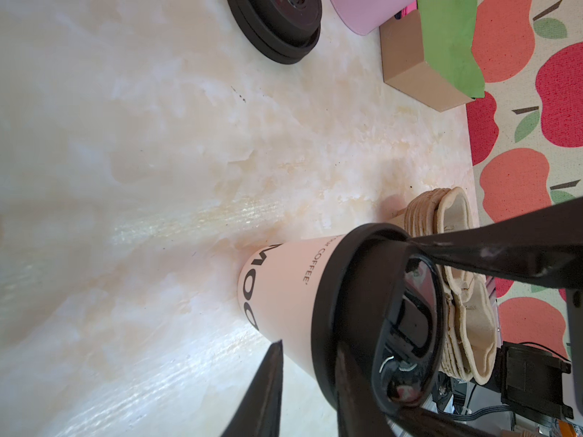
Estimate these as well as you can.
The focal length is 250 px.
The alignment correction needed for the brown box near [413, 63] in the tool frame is 13 centimetres right and 11 centimetres up.
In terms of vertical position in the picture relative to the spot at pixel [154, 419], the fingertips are further up.
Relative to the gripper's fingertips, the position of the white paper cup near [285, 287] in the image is higher.
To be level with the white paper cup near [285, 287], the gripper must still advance 4 centimetres.
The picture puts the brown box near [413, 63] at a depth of 31 centimetres.
